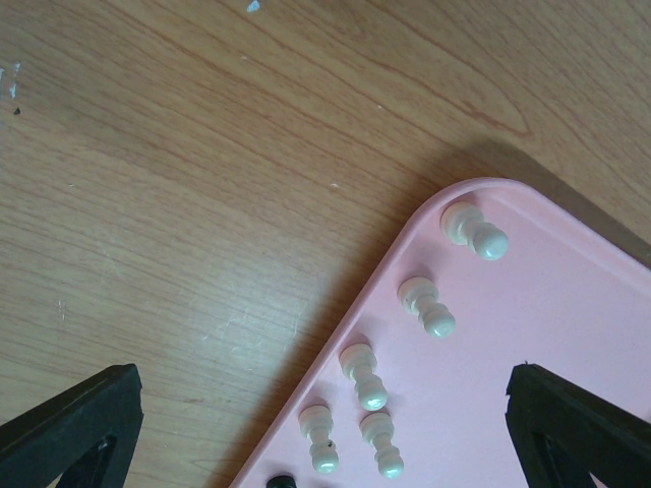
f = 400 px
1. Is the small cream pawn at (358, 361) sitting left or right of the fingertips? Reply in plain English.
Relative to the gripper, the small cream pawn at (358, 361) is on the right.
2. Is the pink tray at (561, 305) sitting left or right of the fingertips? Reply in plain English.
Relative to the gripper, the pink tray at (561, 305) is on the right.
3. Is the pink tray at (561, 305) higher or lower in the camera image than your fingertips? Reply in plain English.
The pink tray at (561, 305) is higher in the camera image.
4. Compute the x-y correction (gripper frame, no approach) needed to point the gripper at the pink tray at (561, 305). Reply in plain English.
In the end effector's frame, pointing the fingers straight at the pink tray at (561, 305) calls for a shift of 11.3 centimetres right and 3.3 centimetres down.
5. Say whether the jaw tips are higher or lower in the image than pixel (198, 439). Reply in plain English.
In the image, the jaw tips appear higher than pixel (198, 439).
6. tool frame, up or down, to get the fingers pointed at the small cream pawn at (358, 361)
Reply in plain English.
In gripper coordinates, the vertical direction toward the small cream pawn at (358, 361) is down.
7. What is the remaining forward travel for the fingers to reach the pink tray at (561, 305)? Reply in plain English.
Measured along the approach axis, the fingertips are short of the pink tray at (561, 305) by 8.7 centimetres.
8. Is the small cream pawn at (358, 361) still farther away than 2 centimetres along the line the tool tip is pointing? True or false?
True.
